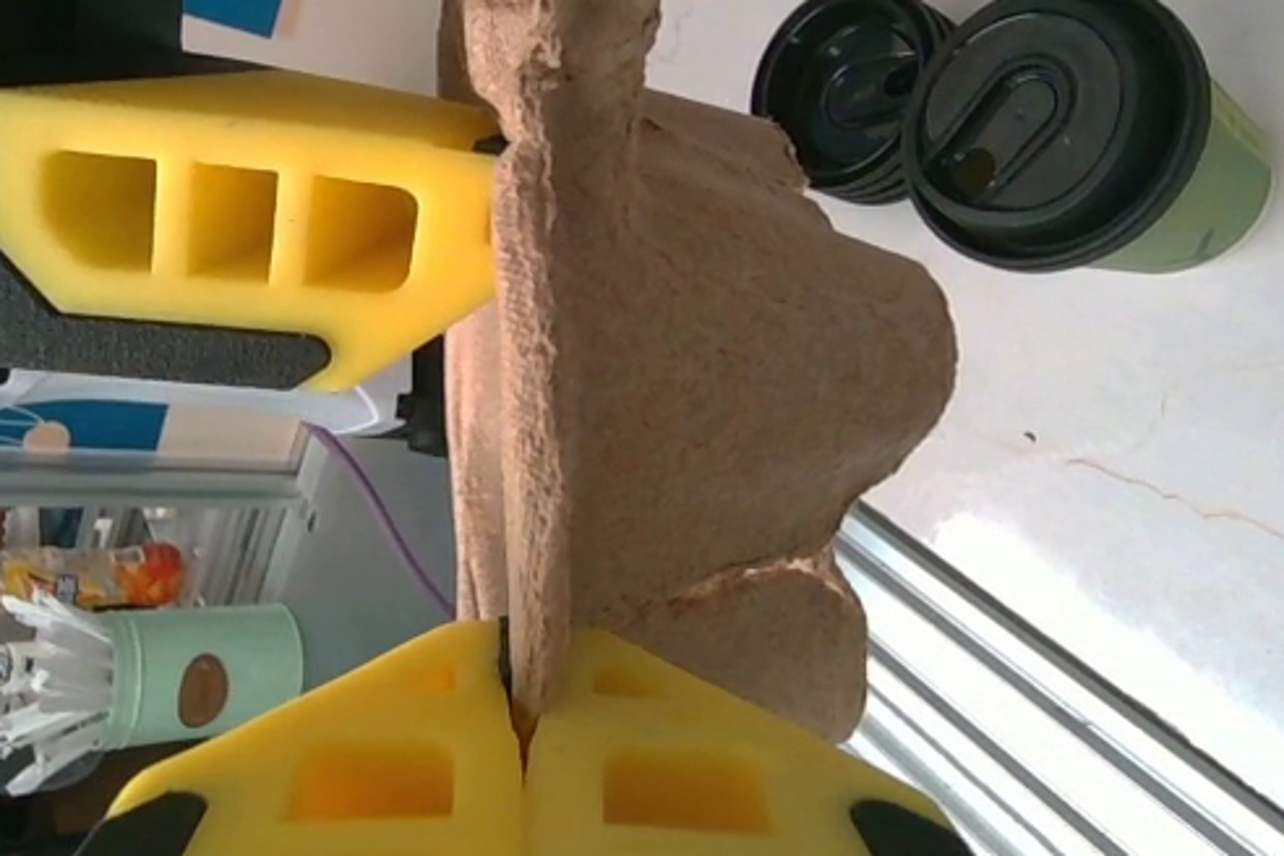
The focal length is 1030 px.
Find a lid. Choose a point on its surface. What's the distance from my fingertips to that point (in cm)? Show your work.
Where the fingertips would meet: pixel (526, 677), depth ≈ 9.4 cm
Lid: pixel (1058, 116), depth ≈ 29.4 cm
Forward = object depth − fingertip depth = 29.4 − 9.4 = 20.0 cm
Right of the fingertips ≈ 15.6 cm
Down from the fingertips ≈ -9.0 cm
Straight-line distance = √(forward² + right² + down²) = √(20.0² + 15.6² + (-9.0)²) = 26.9 cm
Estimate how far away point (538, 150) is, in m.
0.071
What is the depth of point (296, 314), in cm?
9.5
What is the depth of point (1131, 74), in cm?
27.8
